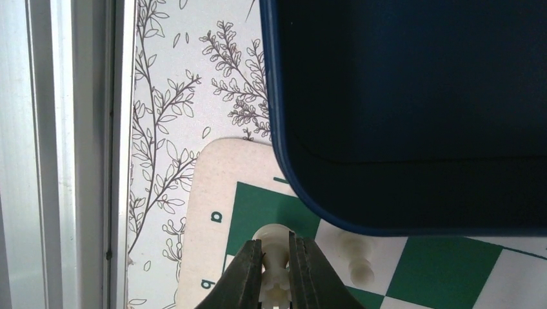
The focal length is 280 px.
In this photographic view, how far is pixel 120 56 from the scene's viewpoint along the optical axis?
112 mm

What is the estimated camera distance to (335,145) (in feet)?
0.35

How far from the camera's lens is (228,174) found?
4.63 inches

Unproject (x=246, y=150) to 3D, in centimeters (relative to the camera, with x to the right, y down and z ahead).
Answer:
(-1.2, -0.3, 11.4)

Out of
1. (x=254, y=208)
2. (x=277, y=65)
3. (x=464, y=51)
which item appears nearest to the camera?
(x=277, y=65)

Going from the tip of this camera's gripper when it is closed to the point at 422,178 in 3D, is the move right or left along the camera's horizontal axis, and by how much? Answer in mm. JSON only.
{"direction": "right", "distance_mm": 45}

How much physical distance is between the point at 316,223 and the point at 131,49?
0.342ft

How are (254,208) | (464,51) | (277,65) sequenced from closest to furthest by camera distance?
(277,65) < (464,51) < (254,208)

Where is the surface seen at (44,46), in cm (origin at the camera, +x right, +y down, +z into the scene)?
(-9.3, -4.5, 11.1)

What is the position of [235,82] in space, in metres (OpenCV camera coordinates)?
(-0.016, -0.029, 0.108)

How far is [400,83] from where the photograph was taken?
0.326 feet

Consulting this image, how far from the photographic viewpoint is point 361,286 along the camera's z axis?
0.12 metres

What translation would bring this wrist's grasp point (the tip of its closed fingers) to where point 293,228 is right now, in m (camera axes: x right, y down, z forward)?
(0.006, -0.003, 0.025)

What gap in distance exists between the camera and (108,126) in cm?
12.1

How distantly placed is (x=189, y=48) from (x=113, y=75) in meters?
0.04

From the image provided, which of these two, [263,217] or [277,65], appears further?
[263,217]

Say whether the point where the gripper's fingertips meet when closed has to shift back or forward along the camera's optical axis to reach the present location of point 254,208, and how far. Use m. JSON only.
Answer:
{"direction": "forward", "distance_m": 0.024}

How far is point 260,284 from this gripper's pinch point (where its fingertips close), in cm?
3.3

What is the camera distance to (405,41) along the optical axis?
0.315 ft

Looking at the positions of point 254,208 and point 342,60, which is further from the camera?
point 254,208

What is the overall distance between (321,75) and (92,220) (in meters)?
0.13

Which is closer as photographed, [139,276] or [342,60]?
[342,60]

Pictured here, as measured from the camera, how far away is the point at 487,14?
91mm

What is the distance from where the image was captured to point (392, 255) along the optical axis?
0.388ft

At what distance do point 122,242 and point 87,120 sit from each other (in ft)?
0.20

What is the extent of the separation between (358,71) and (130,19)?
0.09 meters
